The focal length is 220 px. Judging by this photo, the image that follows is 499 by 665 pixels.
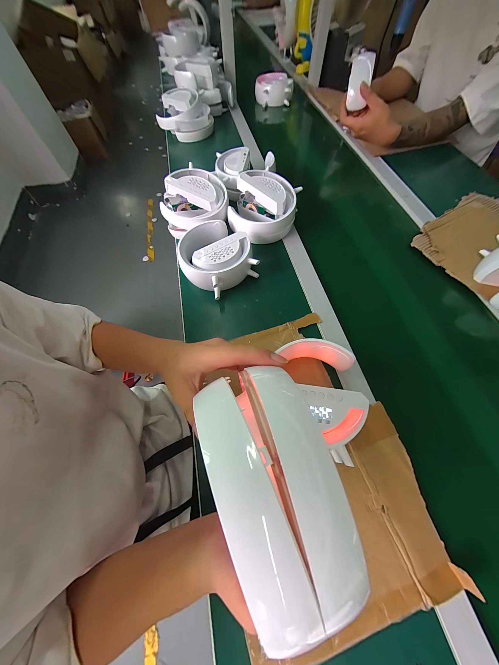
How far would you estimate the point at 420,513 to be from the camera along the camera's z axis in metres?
0.283

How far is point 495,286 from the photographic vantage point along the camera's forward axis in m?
0.434

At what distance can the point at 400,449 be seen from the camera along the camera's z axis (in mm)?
318

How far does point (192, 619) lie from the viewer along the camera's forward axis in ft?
2.476

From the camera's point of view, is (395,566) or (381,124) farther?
(381,124)

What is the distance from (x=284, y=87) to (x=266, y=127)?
0.441ft

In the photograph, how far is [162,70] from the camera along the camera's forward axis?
949 millimetres

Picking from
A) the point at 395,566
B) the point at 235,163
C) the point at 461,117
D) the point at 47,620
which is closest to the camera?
the point at 47,620

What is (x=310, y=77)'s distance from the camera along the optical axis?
85.2 cm

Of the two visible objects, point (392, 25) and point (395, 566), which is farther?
point (392, 25)

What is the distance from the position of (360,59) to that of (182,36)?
2.424ft

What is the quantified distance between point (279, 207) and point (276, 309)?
0.244 meters

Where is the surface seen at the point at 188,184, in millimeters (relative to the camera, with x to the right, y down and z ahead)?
(-139, -335, 497)

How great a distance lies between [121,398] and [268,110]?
3.781 ft

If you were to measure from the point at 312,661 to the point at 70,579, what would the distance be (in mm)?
259

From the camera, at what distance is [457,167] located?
73.3 centimetres

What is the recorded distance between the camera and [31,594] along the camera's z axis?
18.1 centimetres

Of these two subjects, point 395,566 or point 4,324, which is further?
point 395,566

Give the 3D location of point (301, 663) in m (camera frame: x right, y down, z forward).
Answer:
(0.055, 0.345, 0.229)

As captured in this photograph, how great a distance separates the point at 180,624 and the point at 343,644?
90.9 cm

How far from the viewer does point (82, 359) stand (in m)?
0.311

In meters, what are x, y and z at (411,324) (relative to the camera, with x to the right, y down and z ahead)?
(0.397, -0.019, 0.538)

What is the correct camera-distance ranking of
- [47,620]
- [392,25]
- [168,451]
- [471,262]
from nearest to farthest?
[47,620] → [168,451] → [471,262] → [392,25]
